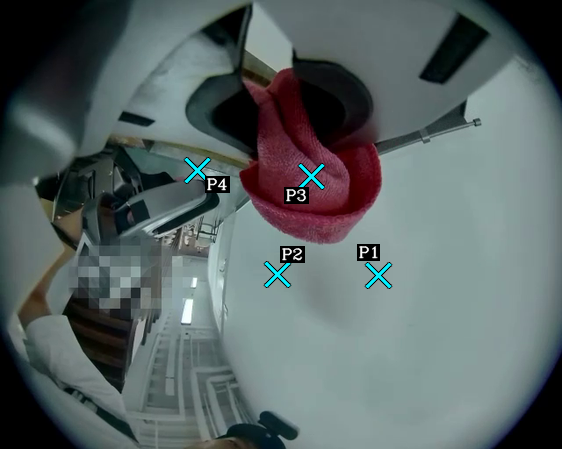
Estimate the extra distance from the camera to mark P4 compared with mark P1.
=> 741 mm
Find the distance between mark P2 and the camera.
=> 720 mm
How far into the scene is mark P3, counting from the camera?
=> 50 mm
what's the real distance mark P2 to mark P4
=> 1120 mm
